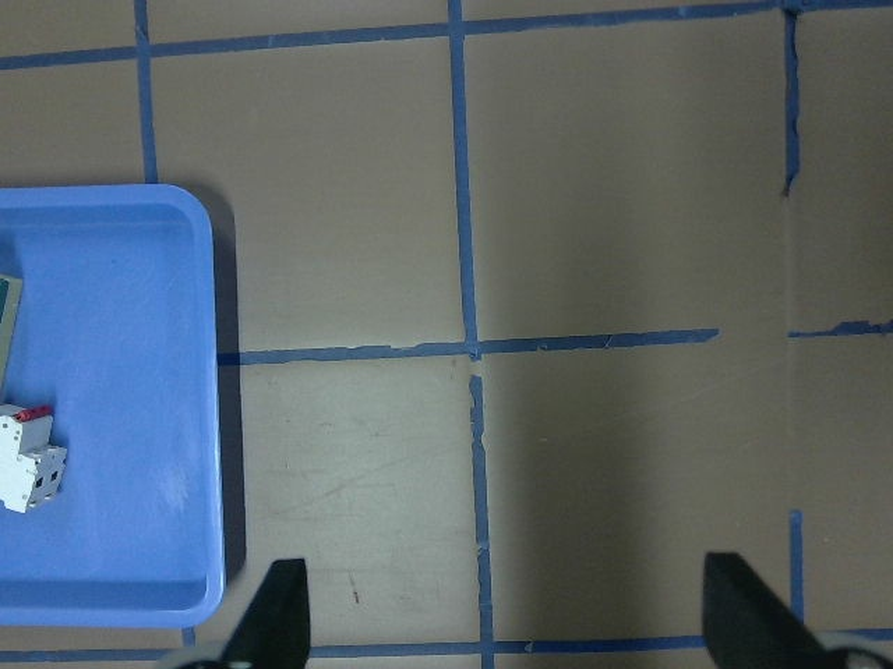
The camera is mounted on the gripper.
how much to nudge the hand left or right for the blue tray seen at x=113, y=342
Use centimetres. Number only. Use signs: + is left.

27.6

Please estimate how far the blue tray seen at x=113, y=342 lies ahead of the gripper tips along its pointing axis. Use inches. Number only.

13.7

